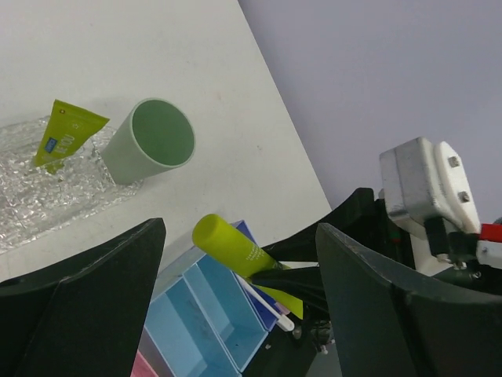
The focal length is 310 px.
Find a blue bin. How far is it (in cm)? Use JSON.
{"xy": [215, 287], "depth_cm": 50.5}
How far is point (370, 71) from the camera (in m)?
0.713
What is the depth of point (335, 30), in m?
0.720
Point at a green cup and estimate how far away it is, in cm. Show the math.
Pixel: (154, 141)
Edges: (101, 153), (189, 124)
Apparent span = √((189 - 101)² + (153 - 124)²) = 93 px
True span ≈ 12.6 cm
Distance = focal length × true span / apparent span = 310 × 12.6 / 93 = 42.0 cm
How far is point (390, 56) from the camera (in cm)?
67.8
